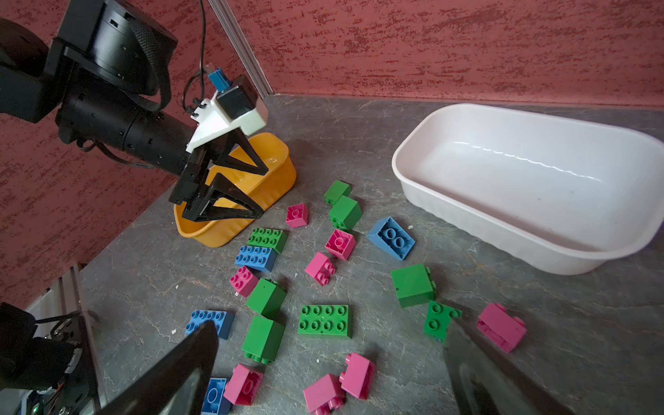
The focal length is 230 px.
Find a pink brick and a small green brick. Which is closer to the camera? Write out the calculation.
Pink brick: at (503, 329), depth ≈ 21.0 cm
Small green brick: at (411, 278), depth ≈ 26.3 cm
Comparison: 21.0 < 26.3
Closer to the camera: pink brick
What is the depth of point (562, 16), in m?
0.32
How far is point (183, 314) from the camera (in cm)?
38.7
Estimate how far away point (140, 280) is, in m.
0.48
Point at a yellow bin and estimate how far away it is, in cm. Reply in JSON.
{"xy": [266, 187], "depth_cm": 43.3}
